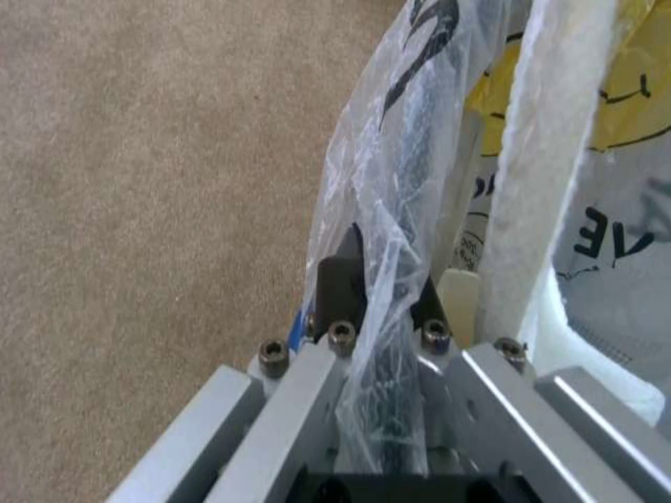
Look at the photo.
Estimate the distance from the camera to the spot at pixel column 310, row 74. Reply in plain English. From where the picture was taken, the spot at pixel column 310, row 74 is about 52.7 cm away.
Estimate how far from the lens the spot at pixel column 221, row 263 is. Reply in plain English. The spot at pixel column 221, row 263 lies at roughly 39.3 cm from the camera.
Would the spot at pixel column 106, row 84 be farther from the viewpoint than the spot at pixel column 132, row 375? yes
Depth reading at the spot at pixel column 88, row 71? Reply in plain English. From where the picture was taken, the spot at pixel column 88, row 71 is about 44.1 cm away.
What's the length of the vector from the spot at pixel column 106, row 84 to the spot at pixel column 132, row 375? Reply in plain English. The distance of the spot at pixel column 106, row 84 from the spot at pixel column 132, row 375 is about 29.5 cm.
